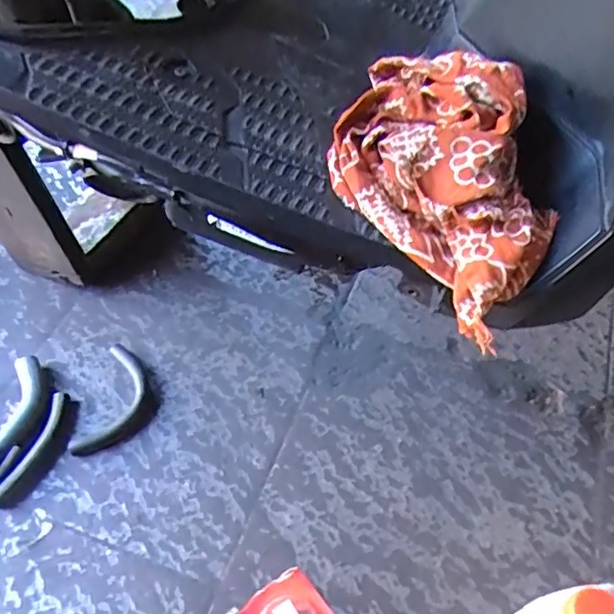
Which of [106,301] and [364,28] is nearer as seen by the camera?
[364,28]

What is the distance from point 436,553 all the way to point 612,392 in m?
0.264

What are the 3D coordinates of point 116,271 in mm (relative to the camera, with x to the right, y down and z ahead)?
(-234, -43, 737)

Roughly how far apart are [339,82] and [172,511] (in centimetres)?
40.5

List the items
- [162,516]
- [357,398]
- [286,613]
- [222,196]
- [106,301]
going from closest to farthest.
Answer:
[222,196]
[286,613]
[162,516]
[357,398]
[106,301]

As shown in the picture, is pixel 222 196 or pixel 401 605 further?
pixel 401 605

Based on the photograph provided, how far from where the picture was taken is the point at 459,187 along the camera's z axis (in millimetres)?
360

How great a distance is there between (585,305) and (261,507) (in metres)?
0.331

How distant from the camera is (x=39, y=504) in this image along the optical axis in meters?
0.560

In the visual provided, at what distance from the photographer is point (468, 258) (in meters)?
0.365

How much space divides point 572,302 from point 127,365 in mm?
446

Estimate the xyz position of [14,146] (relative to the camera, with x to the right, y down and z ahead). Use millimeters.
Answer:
(-284, -156, 582)

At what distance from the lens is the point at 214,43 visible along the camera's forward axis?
1.496 feet

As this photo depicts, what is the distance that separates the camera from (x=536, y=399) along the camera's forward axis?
0.630 metres

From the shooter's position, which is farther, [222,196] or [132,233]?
[132,233]

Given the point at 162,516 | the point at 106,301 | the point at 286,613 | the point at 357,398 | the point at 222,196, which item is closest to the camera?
the point at 222,196

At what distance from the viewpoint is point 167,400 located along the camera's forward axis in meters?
0.628

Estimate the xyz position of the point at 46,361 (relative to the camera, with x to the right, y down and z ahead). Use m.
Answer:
(-0.286, 0.060, 0.658)

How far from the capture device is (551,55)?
0.377m

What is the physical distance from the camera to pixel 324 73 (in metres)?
0.462

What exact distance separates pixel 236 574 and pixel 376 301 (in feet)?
1.118

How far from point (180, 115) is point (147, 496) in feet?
1.163

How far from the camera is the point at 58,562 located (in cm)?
52.3
